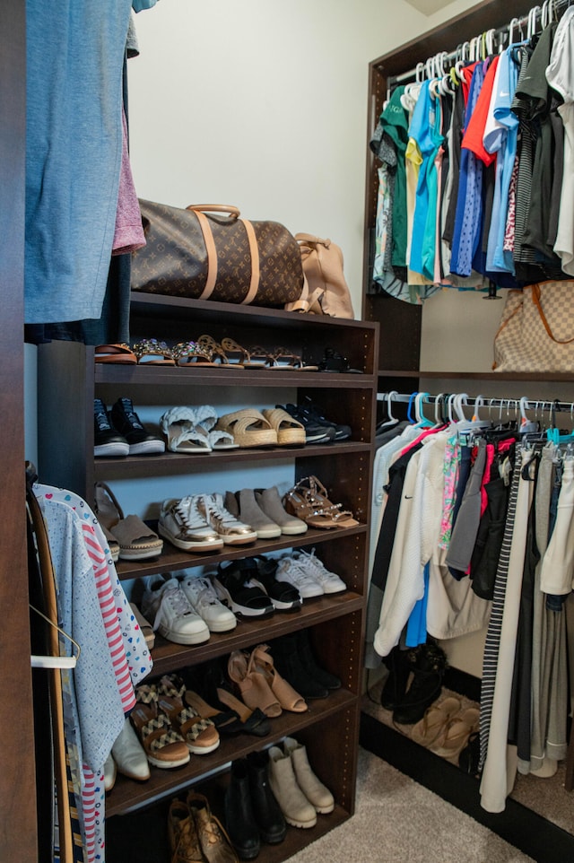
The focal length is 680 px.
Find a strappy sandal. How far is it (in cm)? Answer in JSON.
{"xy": [157, 731], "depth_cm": 164.0}
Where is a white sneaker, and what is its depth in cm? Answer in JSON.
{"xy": [172, 612], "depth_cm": 166.0}
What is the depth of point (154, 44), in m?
1.811
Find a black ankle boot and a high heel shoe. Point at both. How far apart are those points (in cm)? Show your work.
Black ankle boot: pixel (241, 813), depth ≈ 181.4 cm
High heel shoe: pixel (252, 684), depth ≈ 188.7 cm
Difference in the image plane ≈ 31.8 cm
Depth difference = 188.7 − 181.4 = 7.3 cm
Straight-line distance = √(difference in the image plane² + depth difference²) = √(31.8² + 7.3²) = 32.6 cm
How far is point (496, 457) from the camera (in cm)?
189.5
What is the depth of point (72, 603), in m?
1.191
